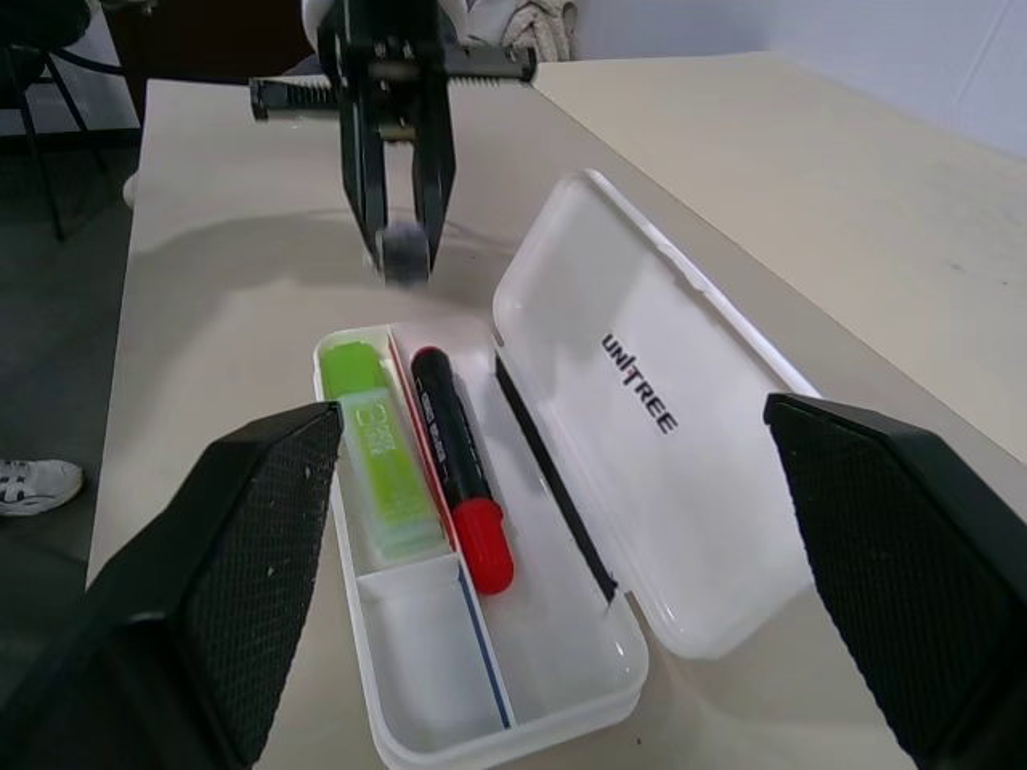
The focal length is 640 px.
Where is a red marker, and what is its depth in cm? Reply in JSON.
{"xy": [475, 514], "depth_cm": 23.4}
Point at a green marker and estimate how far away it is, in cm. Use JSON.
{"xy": [401, 520], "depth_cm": 23.0}
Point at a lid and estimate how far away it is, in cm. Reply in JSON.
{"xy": [644, 377], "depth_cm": 23.0}
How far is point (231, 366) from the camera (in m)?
0.32
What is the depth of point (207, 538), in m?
0.06
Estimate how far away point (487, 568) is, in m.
0.22
